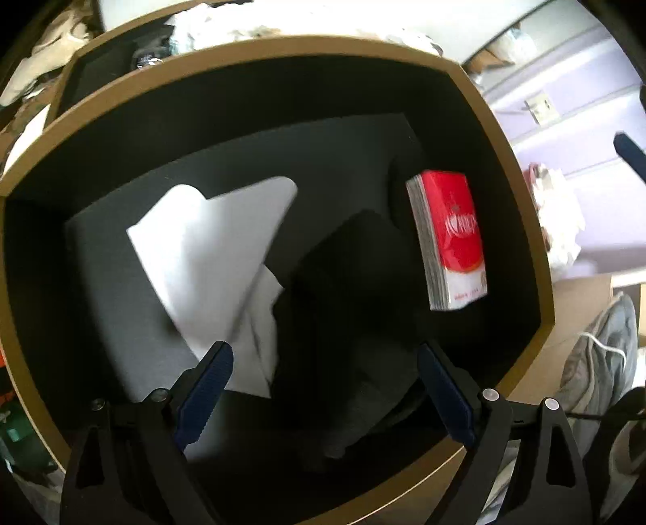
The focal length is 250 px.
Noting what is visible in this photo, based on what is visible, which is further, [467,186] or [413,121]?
[413,121]

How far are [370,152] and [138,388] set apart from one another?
0.225 metres

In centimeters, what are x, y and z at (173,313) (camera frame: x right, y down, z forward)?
(-8.5, 2.3, 11.8)

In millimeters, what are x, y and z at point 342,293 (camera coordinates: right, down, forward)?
(9, 11, 131)

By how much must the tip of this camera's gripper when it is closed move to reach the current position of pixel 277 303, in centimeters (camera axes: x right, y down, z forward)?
(-2.6, -1.7, 0.5)

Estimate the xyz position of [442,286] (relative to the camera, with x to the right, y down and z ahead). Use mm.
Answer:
(70, 9, 136)

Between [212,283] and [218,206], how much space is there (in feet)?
0.145

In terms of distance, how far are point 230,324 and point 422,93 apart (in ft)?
0.701

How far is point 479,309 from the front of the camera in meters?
0.164

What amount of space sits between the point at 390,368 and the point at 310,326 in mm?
46

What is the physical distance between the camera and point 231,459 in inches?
4.86

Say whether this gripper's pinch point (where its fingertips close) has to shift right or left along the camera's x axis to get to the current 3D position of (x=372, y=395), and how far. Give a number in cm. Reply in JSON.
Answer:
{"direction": "right", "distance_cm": 2.3}

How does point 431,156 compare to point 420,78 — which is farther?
point 431,156

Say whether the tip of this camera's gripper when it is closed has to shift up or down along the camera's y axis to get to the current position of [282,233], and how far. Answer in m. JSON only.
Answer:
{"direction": "up", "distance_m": 0.057}

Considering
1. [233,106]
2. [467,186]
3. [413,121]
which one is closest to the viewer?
[233,106]

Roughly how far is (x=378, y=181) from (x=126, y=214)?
0.168 metres

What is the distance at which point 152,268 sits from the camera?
0.379ft

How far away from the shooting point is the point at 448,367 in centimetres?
8.3

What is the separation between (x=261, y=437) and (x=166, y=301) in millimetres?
102

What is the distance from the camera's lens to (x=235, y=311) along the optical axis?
0.129 metres

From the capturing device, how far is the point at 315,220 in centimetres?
14.6

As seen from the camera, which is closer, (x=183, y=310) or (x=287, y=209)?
(x=183, y=310)

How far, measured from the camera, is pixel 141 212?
0.118 metres

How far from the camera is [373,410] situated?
0.351ft

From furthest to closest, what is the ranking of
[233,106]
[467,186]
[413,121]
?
[413,121]
[467,186]
[233,106]

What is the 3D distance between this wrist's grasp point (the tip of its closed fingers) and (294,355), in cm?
2.2

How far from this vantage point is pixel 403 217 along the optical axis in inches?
6.32
